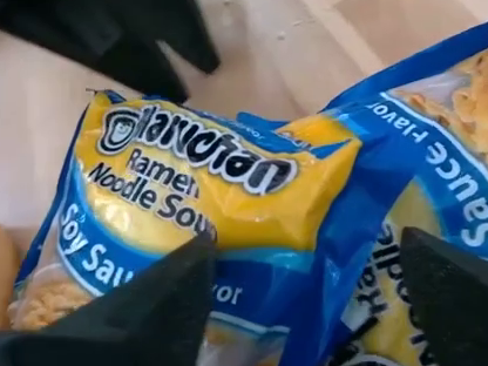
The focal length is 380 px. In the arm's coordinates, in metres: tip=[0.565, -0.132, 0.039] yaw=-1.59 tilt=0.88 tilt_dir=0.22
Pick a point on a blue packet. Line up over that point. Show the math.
Blue packet: at (485, 117)
Going straight down, the gripper lands at: (309, 255)
Error right in the picture: about 0.055 m
Error up in the picture: about 0.037 m
Picture right, in the arm's axes = (cos(yaw), sin(yaw)) = (cos(-1.59), sin(-1.59)) = (-0.019, -1.000)
Picture up, in the arm's axes = (-sin(yaw), cos(yaw)) = (1.000, -0.019)
Move = error right * picture right + error up * picture up = 0.055 * (-0.019, -1.000) + 0.037 * (1.000, -0.019) = (0.036, -0.056) m
Target = tip + move = (0.565, -0.132) + (0.036, -0.056) = (0.601, -0.188) m
Length of the move = sqrt(0.036^2 + (-0.056)^2) = 0.067 m
Lined up before the move (within 0.02 m)? 0.067 >= 0.02, so no
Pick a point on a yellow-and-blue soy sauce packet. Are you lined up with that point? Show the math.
Yellow-and-blue soy sauce packet: at (215, 189)
Going straight down, the gripper lands at: (309, 255)
Error right in the picture: about -0.023 m
Error up in the picture: about 0.018 m
Picture right, in the arm's axes = (cos(yaw), sin(yaw)) = (cos(-1.59), sin(-1.59)) = (-0.019, -1.000)
Picture up, in the arm's axes = (-sin(yaw), cos(yaw)) = (1.000, -0.019)
Move = error right * picture right + error up * picture up = -0.023 * (-0.019, -1.000) + 0.018 * (1.000, -0.019) = (0.018, 0.023) m
Target = tip + move = (0.565, -0.132) + (0.018, 0.023) = (0.583, -0.109) m
Length of the move = sqrt(0.018^2 + 0.023^2) = 0.029 m
Lined up (within 0.02 m)? 0.029 >= 0.02, so no
